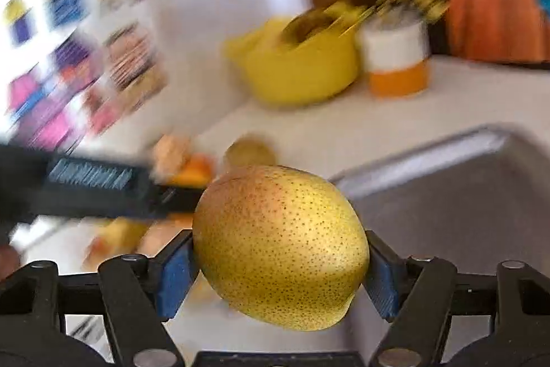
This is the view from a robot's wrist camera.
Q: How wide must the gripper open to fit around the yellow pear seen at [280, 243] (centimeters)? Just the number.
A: 5.3
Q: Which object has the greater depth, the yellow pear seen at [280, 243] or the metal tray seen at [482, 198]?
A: metal tray
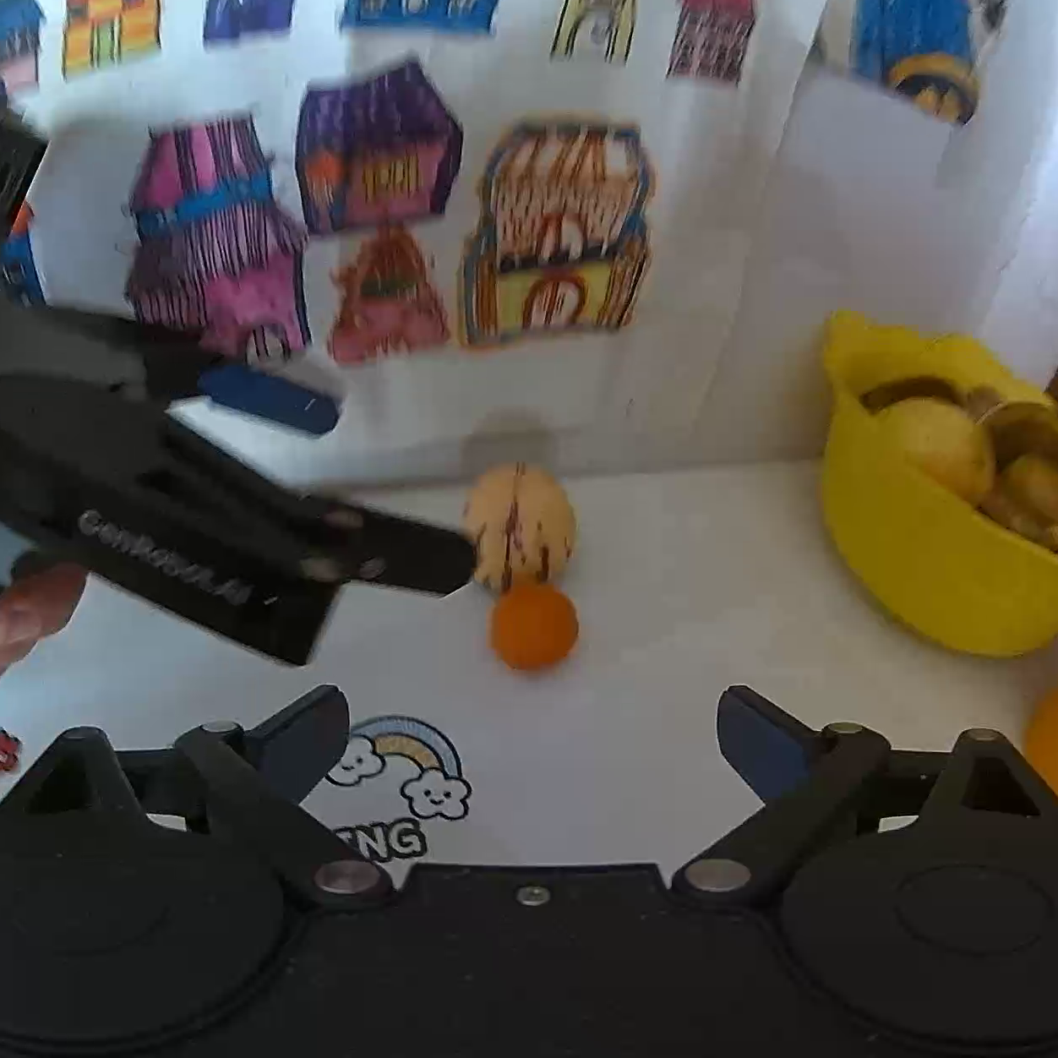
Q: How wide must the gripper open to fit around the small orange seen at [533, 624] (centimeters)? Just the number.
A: 3.4
